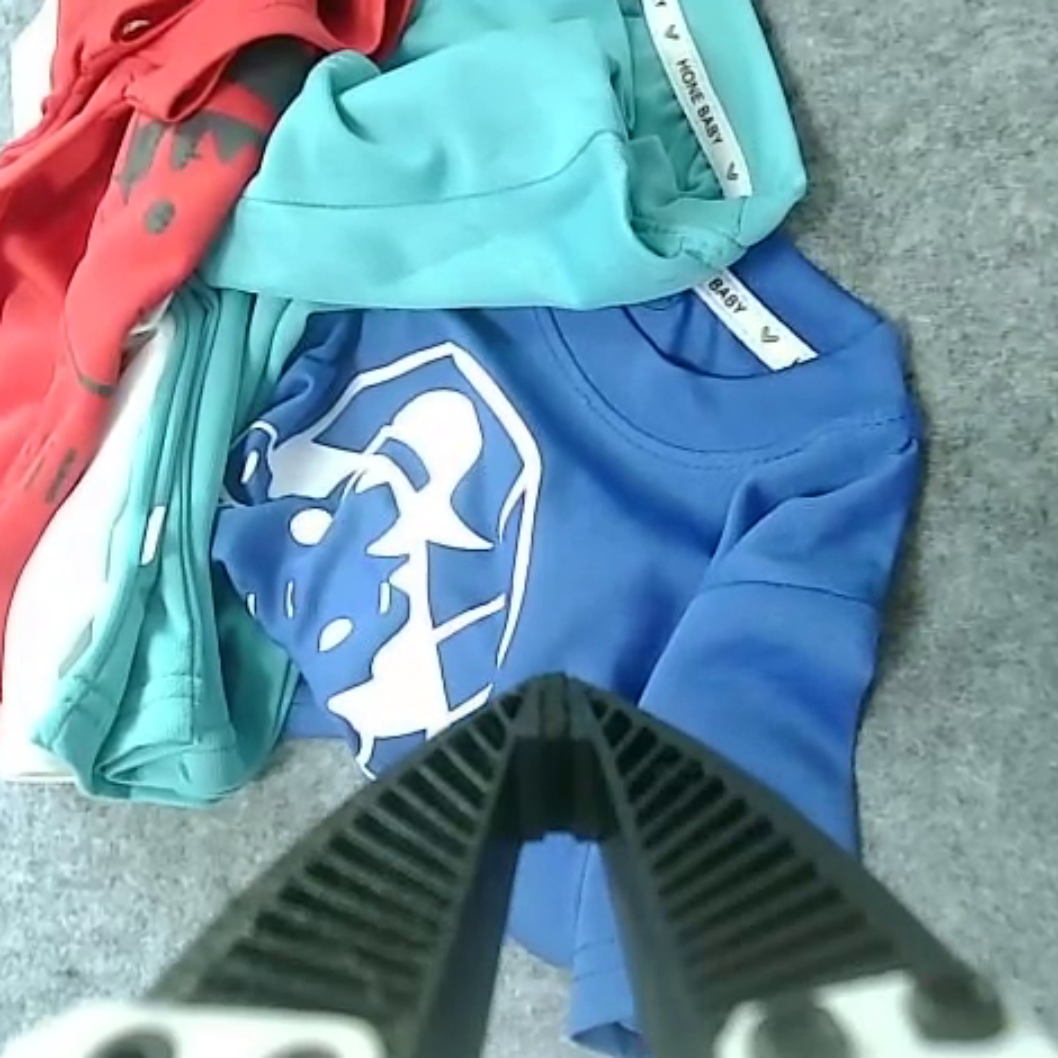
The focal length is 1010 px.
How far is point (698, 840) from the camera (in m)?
0.099
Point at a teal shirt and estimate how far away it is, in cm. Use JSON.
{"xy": [521, 163], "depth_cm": 25.8}
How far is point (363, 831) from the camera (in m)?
0.101
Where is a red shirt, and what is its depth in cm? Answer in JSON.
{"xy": [165, 66], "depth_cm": 27.8}
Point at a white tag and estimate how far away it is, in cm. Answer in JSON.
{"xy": [669, 55], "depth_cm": 28.4}
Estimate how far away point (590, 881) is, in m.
0.239
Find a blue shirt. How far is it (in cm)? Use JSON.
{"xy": [644, 500], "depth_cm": 26.3}
